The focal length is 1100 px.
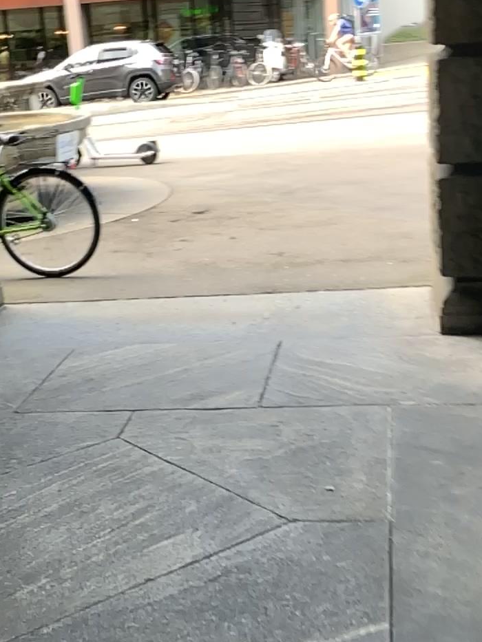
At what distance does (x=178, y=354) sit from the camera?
4.91 meters

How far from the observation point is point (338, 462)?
3611 mm

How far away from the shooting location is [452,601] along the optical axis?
8.94 ft

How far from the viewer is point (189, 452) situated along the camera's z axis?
12.4 ft

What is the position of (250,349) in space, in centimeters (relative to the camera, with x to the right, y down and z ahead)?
(4, 12, 492)

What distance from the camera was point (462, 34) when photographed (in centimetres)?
469

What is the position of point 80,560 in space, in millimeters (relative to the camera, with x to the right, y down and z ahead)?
(-446, 666, 3074)

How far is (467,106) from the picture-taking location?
15.7 ft

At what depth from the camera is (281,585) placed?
9.39 feet

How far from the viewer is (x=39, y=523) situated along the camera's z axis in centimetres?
331

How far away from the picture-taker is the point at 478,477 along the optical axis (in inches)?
134
